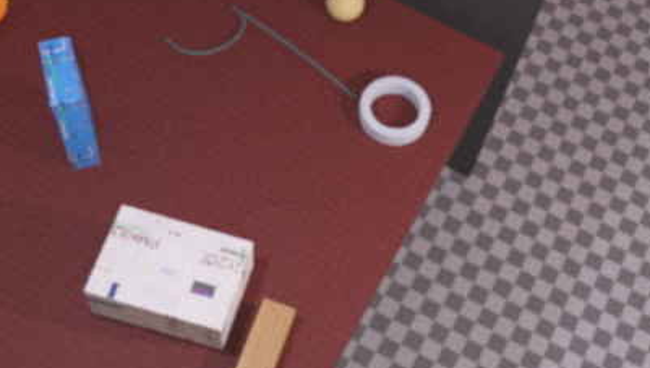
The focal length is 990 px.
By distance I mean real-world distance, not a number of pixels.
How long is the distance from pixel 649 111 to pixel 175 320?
61.69 inches

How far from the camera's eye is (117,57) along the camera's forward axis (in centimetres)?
148.2

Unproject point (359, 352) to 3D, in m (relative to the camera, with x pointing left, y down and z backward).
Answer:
(-0.072, 0.354, -2.097)

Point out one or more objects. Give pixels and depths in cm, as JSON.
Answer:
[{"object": "box", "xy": [171, 276], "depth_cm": 125.4}, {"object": "block", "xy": [263, 347], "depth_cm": 127.2}]

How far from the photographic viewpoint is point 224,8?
153.3 cm

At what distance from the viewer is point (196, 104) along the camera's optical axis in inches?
57.30

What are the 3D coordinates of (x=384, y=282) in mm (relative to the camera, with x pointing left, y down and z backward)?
(-131, 216, -2168)

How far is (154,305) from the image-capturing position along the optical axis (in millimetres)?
1236

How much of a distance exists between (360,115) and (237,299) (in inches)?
13.19

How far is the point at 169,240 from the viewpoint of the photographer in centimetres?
127.4

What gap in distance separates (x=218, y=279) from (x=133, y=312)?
0.362 ft

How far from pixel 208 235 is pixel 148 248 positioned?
0.075m

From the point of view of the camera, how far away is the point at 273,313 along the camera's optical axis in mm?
1292

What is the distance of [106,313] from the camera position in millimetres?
1300

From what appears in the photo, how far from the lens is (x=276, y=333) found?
4.202 feet
